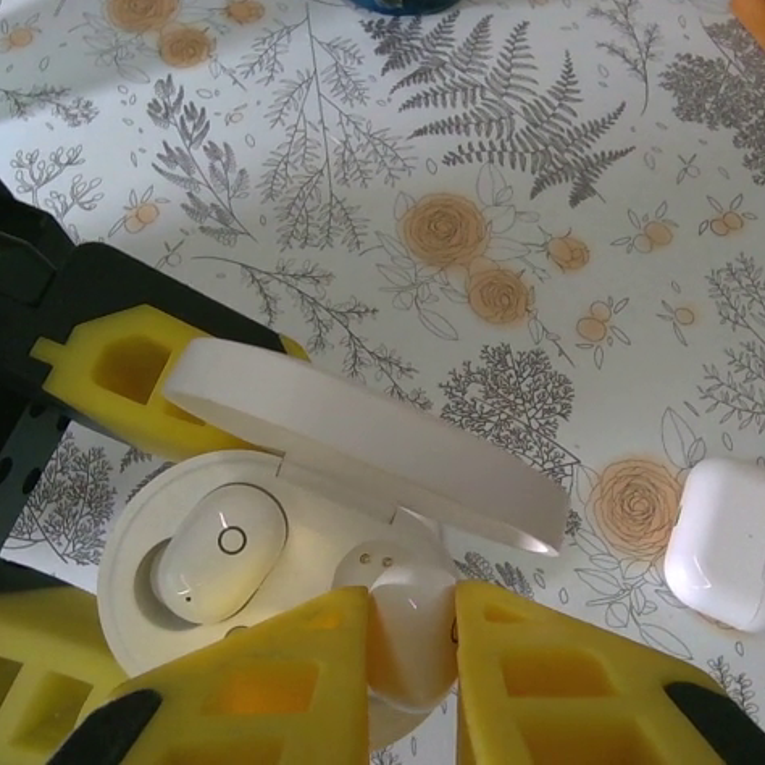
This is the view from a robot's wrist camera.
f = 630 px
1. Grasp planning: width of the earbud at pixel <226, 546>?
1.5 centimeters
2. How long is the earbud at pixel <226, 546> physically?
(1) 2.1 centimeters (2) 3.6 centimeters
(1)
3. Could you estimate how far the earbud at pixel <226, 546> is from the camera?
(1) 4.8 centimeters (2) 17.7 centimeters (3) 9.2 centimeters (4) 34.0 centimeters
(3)
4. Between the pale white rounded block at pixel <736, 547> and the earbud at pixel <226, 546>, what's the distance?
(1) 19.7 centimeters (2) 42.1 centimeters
(1)
